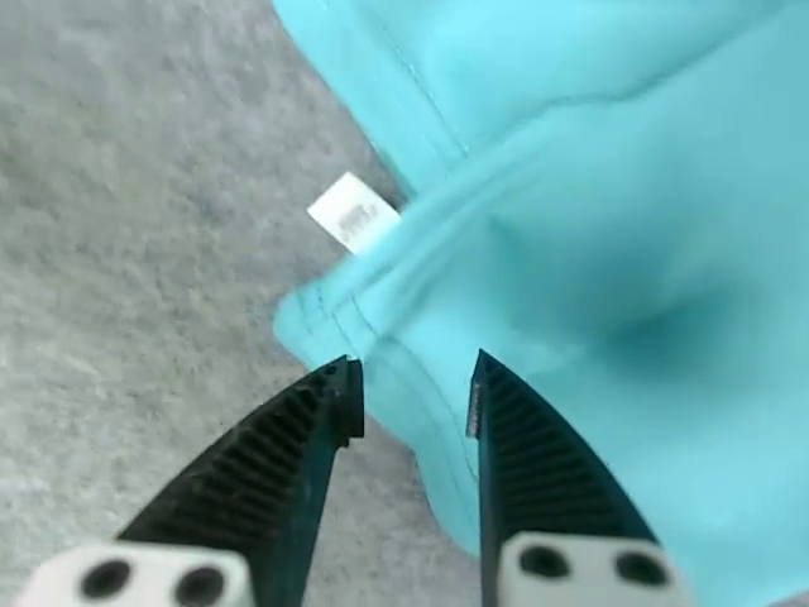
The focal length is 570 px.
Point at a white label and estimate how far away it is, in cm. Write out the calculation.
Position in the image: (349, 209)
Endpoints: (329, 189), (378, 238)
Size in pixels = √((378 - 329)² + (238 - 189)²) = 69 px
Real size ≈ 1.8 cm
Depth = focal length × real size / size in pixels = 570 × 1.8 / 69 = 14.9 cm
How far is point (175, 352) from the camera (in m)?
0.175
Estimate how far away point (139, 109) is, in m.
0.143
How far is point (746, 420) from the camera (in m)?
0.163
